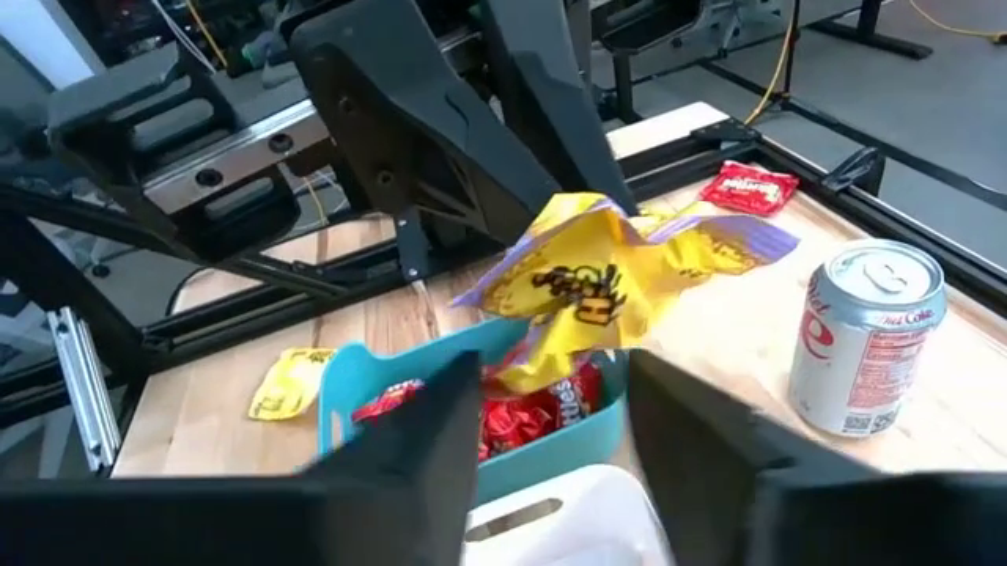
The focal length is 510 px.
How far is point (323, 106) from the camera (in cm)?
12.0
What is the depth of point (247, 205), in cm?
15.4
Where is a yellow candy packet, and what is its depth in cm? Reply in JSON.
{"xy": [592, 275], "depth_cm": 9.9}
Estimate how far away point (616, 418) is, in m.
0.311
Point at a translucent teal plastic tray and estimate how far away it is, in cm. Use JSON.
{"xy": [362, 374], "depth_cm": 39.8}
